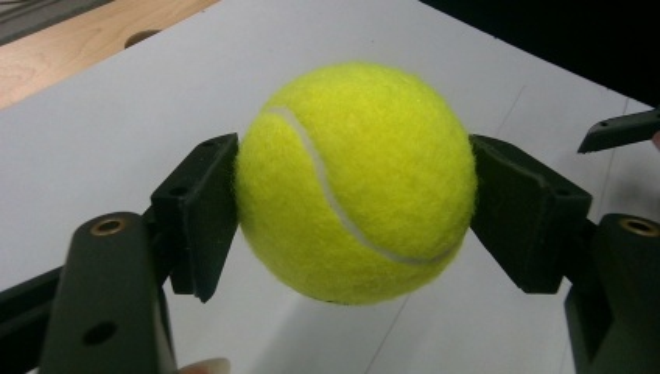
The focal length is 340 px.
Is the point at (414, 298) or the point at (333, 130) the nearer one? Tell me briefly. The point at (333, 130) is closest.
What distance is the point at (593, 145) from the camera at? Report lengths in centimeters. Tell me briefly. The point at (593, 145) sits about 21.4 centimetres away.
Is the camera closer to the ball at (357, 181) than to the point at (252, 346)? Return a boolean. True
